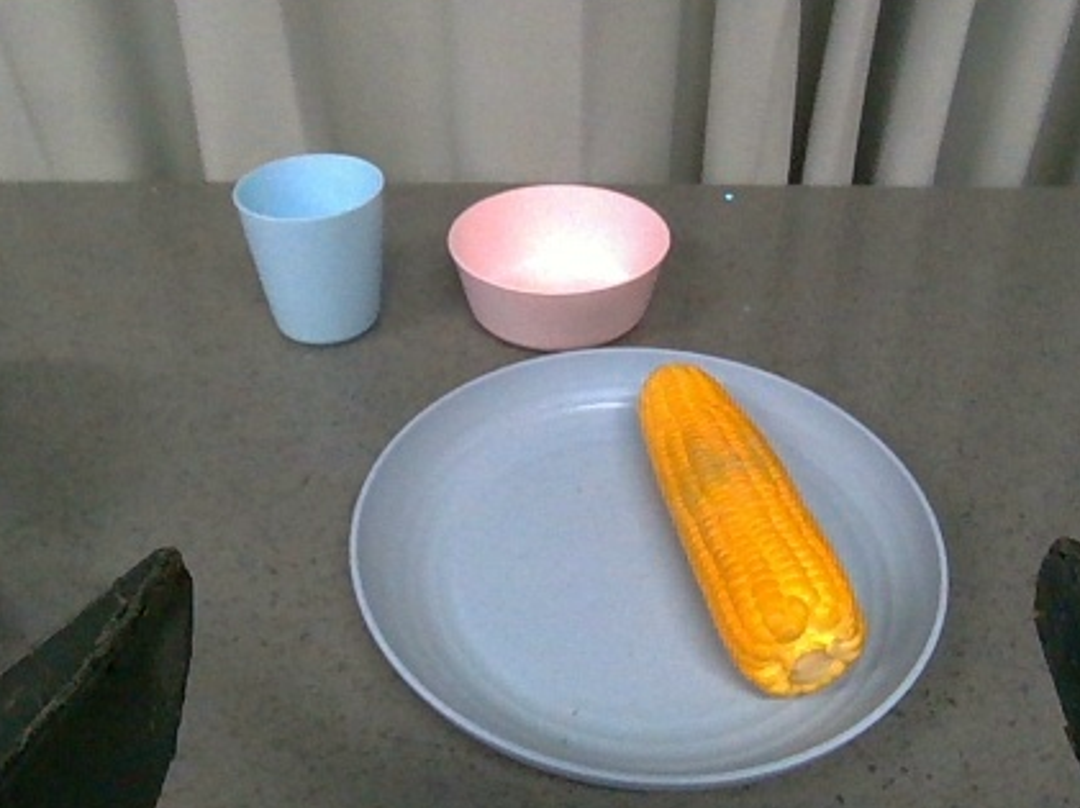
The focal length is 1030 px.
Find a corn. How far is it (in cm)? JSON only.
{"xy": [786, 611], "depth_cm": 33.5}
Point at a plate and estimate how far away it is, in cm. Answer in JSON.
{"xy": [529, 593], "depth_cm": 39.7}
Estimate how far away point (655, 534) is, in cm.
42.2
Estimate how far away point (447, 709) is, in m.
0.331
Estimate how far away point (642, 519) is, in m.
0.429
